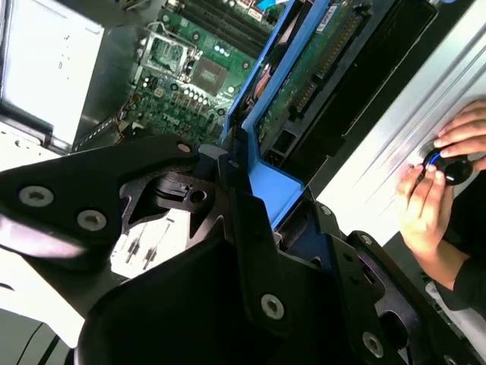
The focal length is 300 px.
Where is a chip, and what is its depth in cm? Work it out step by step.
Position in the image: (209, 75)
Endpoints: (195, 69), (222, 83)
Size in pixels = sqrt((222 - 195)**2 + (83 - 69)**2) = 30 px
True size ~ 4.1 cm
Depth = focal length * true size / size in pixels = 300 * 4.1 / 30 = 41.0 cm
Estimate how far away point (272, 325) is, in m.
0.061
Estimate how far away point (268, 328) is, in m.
0.061
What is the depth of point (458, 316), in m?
0.879
